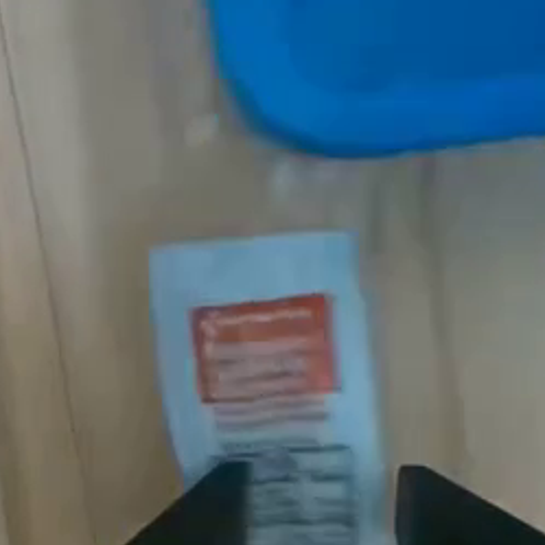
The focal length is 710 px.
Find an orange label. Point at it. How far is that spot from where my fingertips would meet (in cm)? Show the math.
Where the fingertips would meet: pixel (321, 491), depth ≈ 10.9 cm
Orange label: pixel (265, 357), depth ≈ 10.8 cm
Ahead = object depth − fingertip depth = 10.8 − 10.9 = -0.1 cm
Right of the fingertips ≈ -0.8 cm
Down from the fingertips ≈ -2.0 cm
Distance = √(ahead² + right² + down²) = √((-0.1)² + (-0.8)² + (-2.0)²) = 2.2 cm
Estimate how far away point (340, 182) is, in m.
0.109
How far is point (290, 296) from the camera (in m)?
0.108
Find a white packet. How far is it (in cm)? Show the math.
Position in the image: (257, 298)
Edge pixels: (175, 447), (378, 426)
Size in pixels = √((378 − 175)² + (447 − 426)²) = 204 px
Real size ≈ 3.2 cm
Distance from the camera = focal length × real size ÷ size in pixels = 710 × 3.2 ÷ 204 = 11.1 cm
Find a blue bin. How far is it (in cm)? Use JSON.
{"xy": [377, 62], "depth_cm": 10.6}
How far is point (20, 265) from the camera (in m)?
0.102
